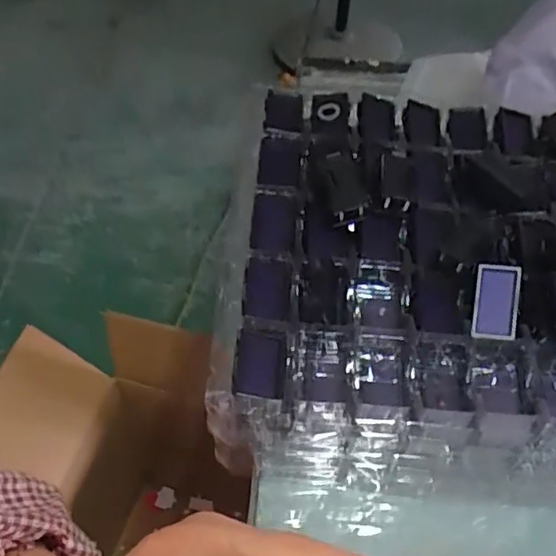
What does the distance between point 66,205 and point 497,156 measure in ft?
4.960

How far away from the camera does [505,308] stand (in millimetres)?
360

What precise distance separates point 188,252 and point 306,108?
1127 millimetres

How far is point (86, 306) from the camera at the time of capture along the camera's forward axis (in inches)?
54.61

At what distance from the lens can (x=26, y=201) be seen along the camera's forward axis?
1.762m

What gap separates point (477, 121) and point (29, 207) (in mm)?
1504

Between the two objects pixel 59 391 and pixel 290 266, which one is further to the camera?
pixel 59 391

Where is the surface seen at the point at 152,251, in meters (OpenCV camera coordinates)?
(-0.332, -0.051, 1.643)

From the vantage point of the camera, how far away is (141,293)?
1520 millimetres

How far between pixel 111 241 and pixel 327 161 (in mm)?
1389

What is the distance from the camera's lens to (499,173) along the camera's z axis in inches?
17.07

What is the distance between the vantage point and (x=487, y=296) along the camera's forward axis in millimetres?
363

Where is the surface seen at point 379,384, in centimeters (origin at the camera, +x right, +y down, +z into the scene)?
(5.7, 6.2, 34.1)

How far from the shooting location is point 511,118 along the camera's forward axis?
48.7cm

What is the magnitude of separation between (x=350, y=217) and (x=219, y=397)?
15.0 cm

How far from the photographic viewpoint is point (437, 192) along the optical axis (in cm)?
42.9

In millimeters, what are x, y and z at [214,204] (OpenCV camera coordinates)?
(-178, -179, 1755)

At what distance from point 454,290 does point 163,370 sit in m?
0.565

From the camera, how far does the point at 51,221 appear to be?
1.682 m
